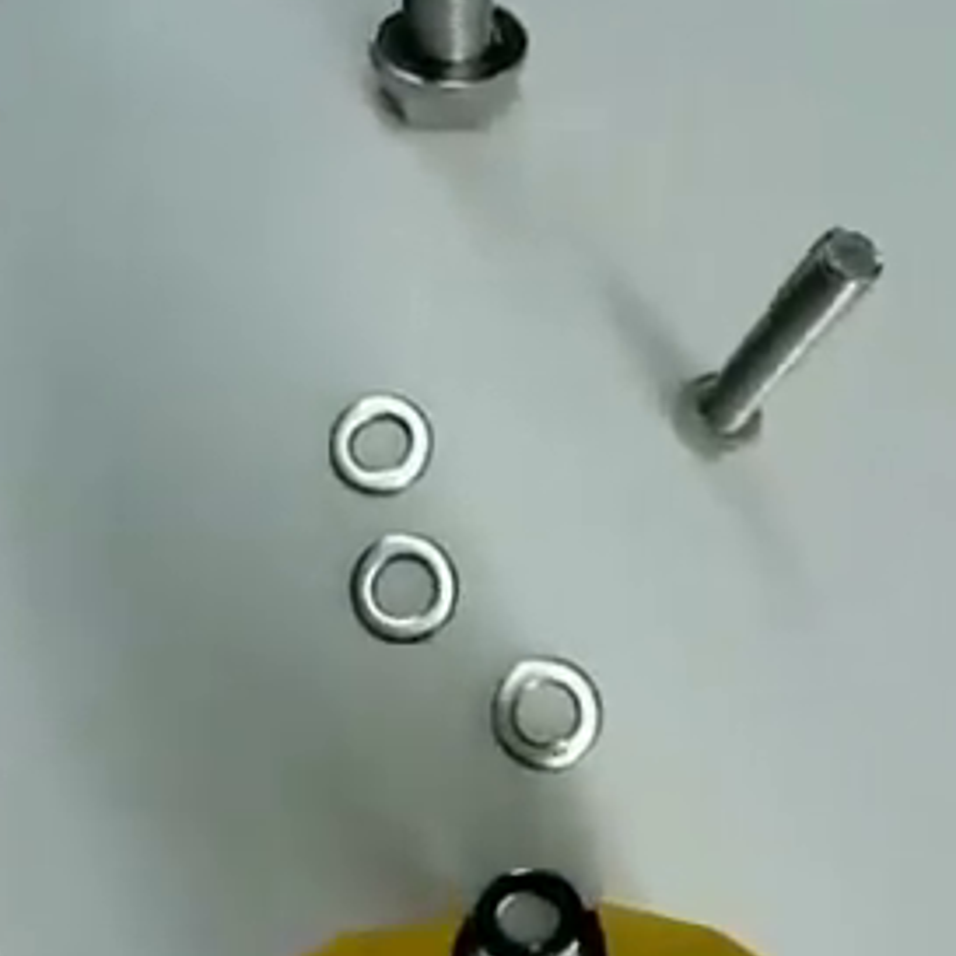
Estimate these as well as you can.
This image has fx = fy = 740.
the silver washer seen at (397,551) est. width (centimetres): 1.9
